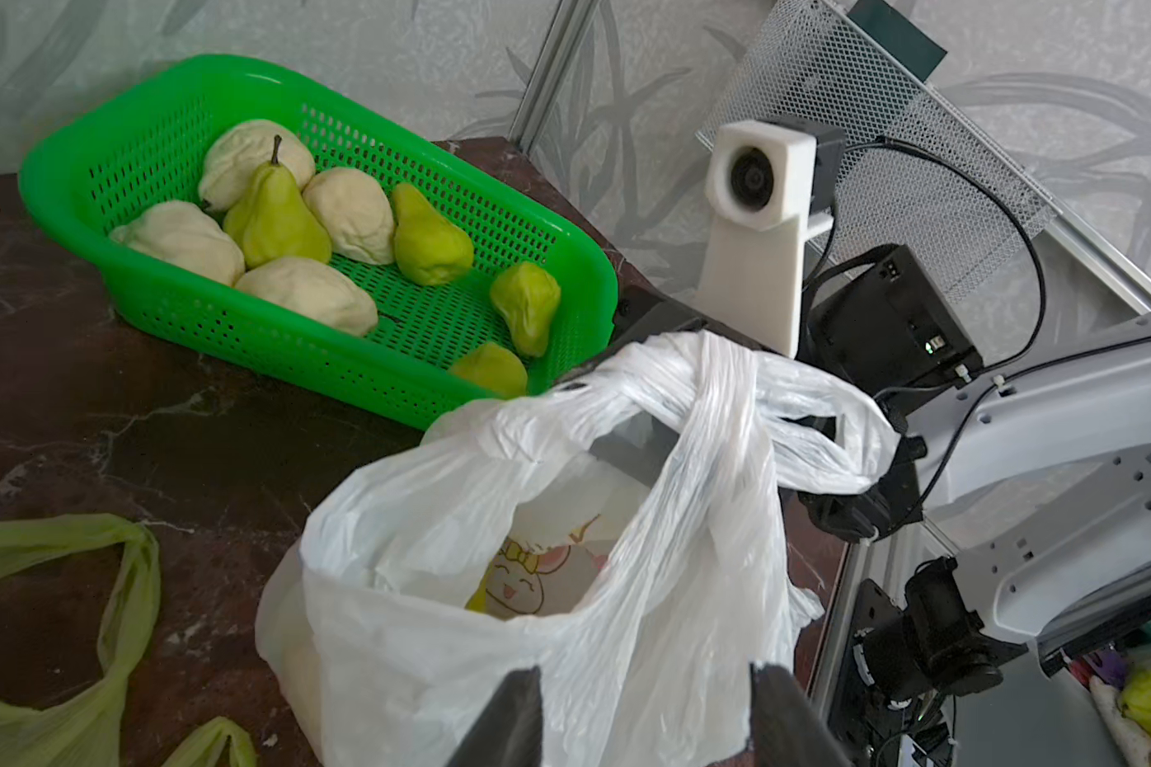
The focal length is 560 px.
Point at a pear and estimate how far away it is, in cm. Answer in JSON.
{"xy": [433, 247], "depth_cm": 50.3}
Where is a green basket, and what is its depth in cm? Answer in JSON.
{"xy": [115, 165], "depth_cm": 36.1}
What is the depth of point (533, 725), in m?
0.087
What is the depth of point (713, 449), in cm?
18.1
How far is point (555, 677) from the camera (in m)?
0.155
